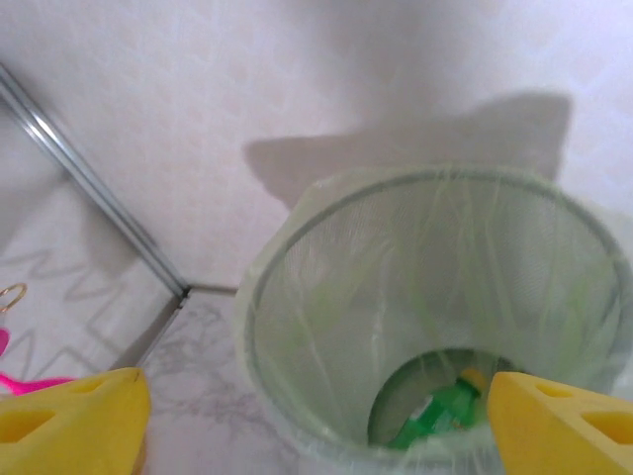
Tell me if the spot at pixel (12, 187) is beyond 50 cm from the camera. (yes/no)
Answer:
Yes.
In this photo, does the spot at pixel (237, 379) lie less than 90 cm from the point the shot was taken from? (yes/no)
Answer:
Yes.
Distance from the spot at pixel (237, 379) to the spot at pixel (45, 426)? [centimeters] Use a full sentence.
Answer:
The real-world distance between the spot at pixel (45, 426) and the spot at pixel (237, 379) is approximately 60.5 cm.
